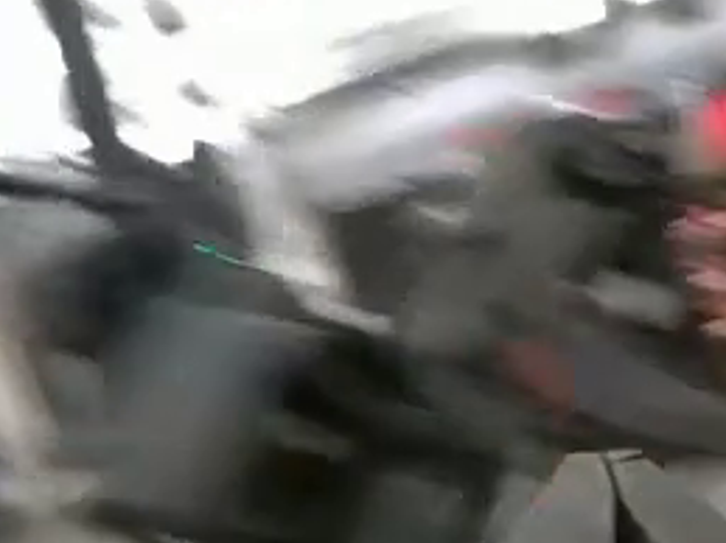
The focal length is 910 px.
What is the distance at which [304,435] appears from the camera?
19.4 cm

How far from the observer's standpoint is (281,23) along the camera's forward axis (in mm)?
3708

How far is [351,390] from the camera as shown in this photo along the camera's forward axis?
0.195 metres

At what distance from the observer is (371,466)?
18.9 centimetres

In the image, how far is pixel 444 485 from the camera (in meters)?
0.186
